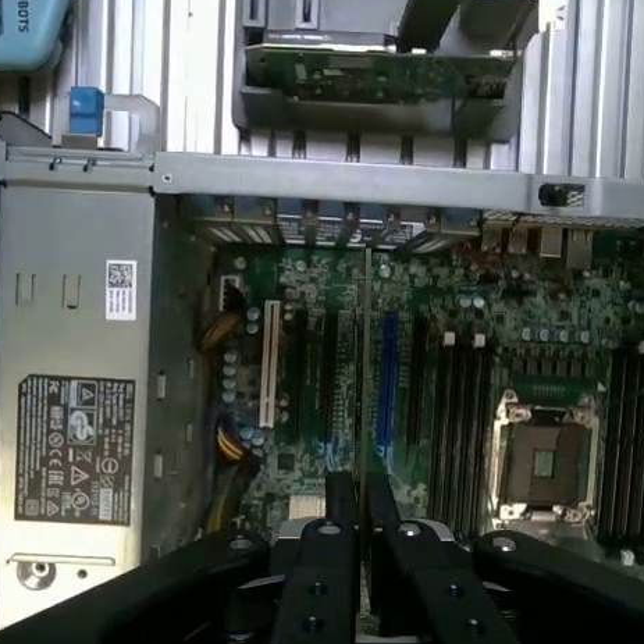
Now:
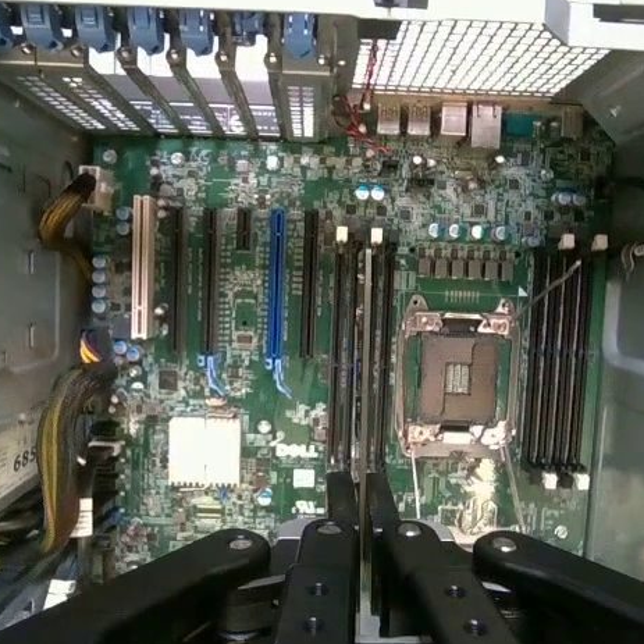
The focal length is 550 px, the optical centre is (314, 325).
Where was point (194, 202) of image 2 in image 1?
[314, 304]
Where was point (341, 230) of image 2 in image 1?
[449, 335]
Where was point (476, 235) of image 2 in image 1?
[563, 338]
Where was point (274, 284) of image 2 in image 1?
[386, 379]
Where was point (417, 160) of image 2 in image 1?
[515, 274]
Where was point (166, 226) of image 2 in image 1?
[290, 326]
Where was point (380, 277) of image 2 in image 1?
[477, 373]
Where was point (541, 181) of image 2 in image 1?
[620, 291]
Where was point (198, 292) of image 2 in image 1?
[316, 384]
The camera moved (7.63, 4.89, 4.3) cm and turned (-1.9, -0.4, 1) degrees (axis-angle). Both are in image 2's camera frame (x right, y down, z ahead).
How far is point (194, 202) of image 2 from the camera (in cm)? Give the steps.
Same point in image 1: (314, 304)
Lens distortion: small
Corrected for the turn = (314, 304) rotated by (1.9, 0.4, -1) degrees = (317, 286)
Parallax in x = 317 - 194 = 123 px
Pixels from centre = 317 - 314 = 3 px
Depth = (focal length × move right - pixels from centre × move ahead) / parallax = (550 × 7.63 - 3 × 4.3) / 123 = (4196.5 - 12.9) / 123 = 4183.6 / 123 = 34.0 cm
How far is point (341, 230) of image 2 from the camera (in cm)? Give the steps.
Same point in image 1: (449, 335)
Lens distortion: small
Corrected for the turn = (449, 335) rotated by (1.9, 0.4, -1) degrees = (453, 314)
Parallax in x = 453 - 341 = 112 px
Pixels from centre = 453 - 314 = 139 px
Depth = (focal length × move right - pixels from centre × move ahead) / parallax = (550 × 7.63 - 139 × 4.3) / 112 = (4196.5 - 597.7) / 112 = 3598.8 / 112 = 32.1 cm
